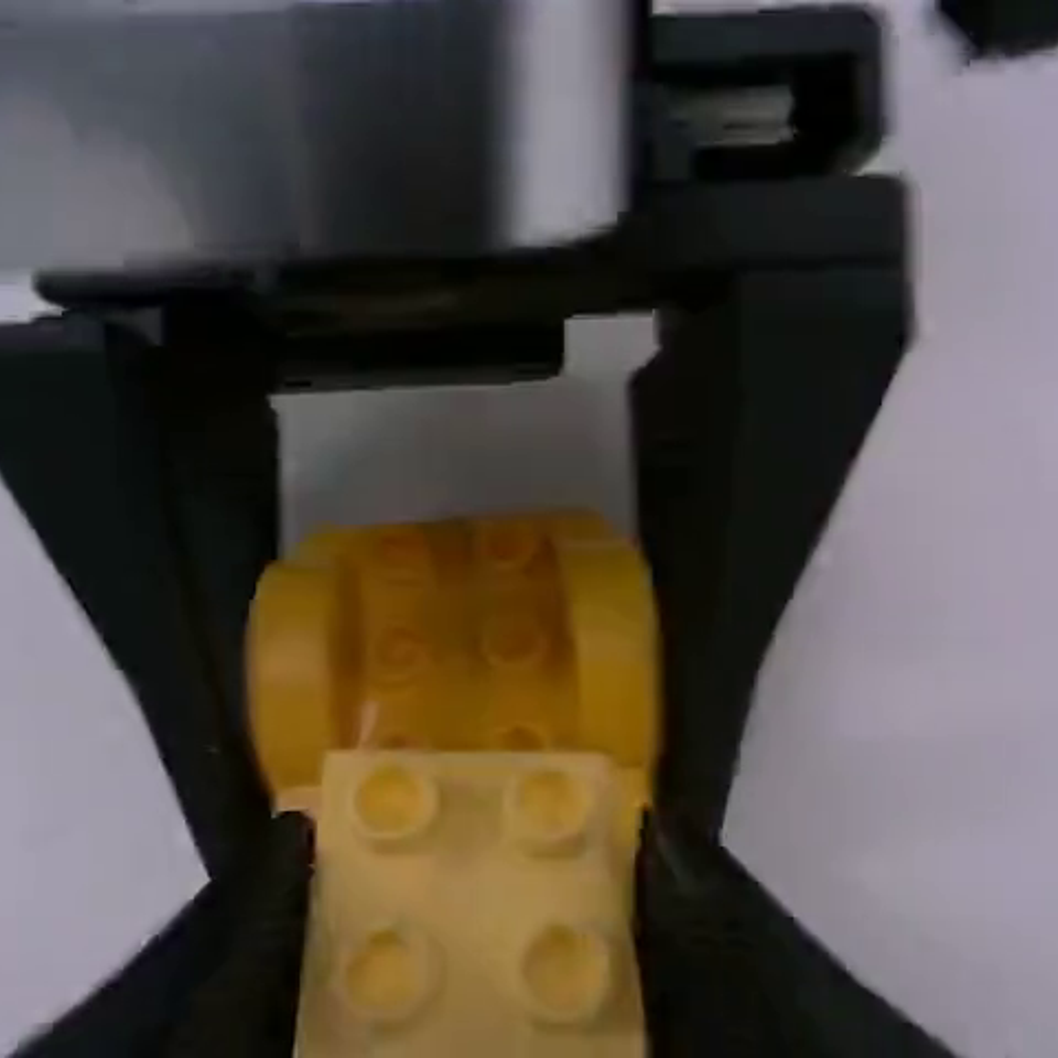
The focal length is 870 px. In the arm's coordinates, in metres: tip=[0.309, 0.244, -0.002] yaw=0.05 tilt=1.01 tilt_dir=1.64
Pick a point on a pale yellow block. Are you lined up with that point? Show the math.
Pale yellow block: at (470, 882)
Where the gripper would land if it went straight down: (485, 856)
Offset right in the picture ≈ -0.001 m
Offset up in the picture ≈ -0.004 m
Picture right, in the arm's axes = (cos(yaw), sin(yaw)) = (cos(0.05), sin(0.05)) = (0.999, 0.050)
Picture up, in the arm's axes = (-sin(yaw), cos(yaw)) = (-0.050, 0.999)
Move = offset right · picture right + offset up · picture up = -0.001 · (0.999, 0.050) + (-0.004) · (-0.050, 0.999) = (-0.001, -0.004) m
Goal = tip + move = (0.309, 0.244) + (-0.001, -0.004) = (0.308, 0.240) m
Distance to move = √((-0.001)² + (-0.004)²) = 0.004 m
Lined up (within 0.02 m)? 0.004 < 0.02, so yes
